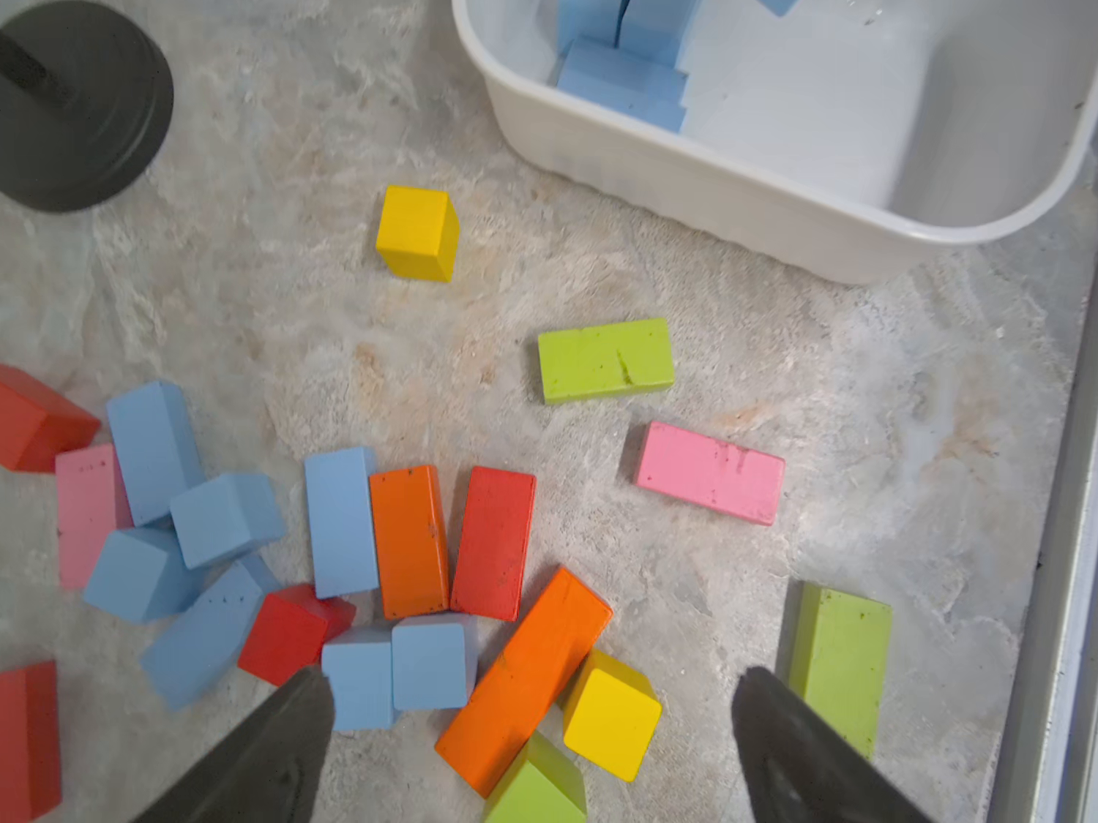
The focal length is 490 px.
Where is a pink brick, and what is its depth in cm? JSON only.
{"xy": [709, 472], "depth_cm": 21.0}
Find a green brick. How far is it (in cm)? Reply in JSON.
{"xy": [603, 359], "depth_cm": 22.0}
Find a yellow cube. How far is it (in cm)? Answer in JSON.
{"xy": [417, 234], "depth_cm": 21.8}
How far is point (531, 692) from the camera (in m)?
0.201
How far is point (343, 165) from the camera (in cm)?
25.7
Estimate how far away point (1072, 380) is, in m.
0.224
